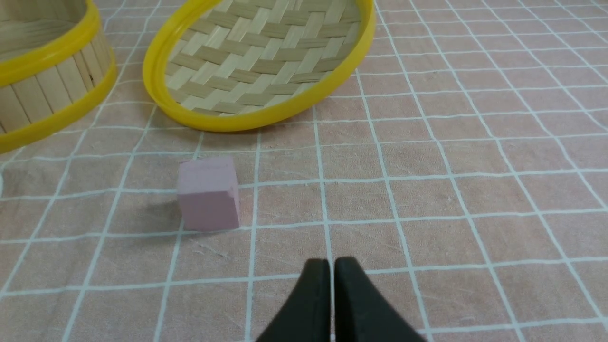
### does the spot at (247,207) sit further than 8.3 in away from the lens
yes

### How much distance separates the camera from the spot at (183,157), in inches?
13.4

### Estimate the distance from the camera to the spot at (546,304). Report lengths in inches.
9.6

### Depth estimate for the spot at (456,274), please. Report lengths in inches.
10.2

